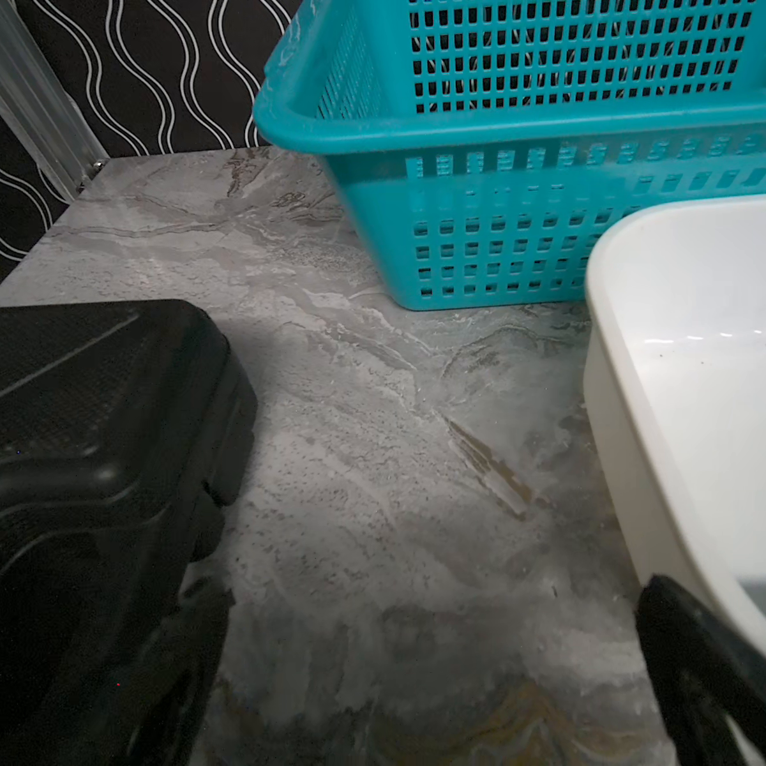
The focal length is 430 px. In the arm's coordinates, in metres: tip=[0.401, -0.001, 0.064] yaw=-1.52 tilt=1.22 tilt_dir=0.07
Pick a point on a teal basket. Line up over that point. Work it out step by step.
Teal basket: pixel (589, 147)
Where the gripper would land: (446, 657)
Gap right in the image ≈ 0.053 m
Gap up in the image ≈ 0.121 m
Image right, in the arm's axes = (cos(yaw), sin(yaw)) = (cos(-1.52), sin(-1.52)) = (0.051, -0.999)
Image up, in the arm's axes = (-sin(yaw), cos(yaw)) = (0.999, 0.051)
Move = gap right × image right + gap up × image up = 0.053 × (0.051, -0.999) + 0.121 × (0.999, 0.051) = (0.124, -0.047) m
Target = tip + move = (0.401, -0.001) + (0.124, -0.047) = (0.525, -0.048) m
Length of the move = √(0.124² + (-0.047)²) = 0.133 m
Lined up before the move (within 0.02 m)? 0.133 ≥ 0.02, so no
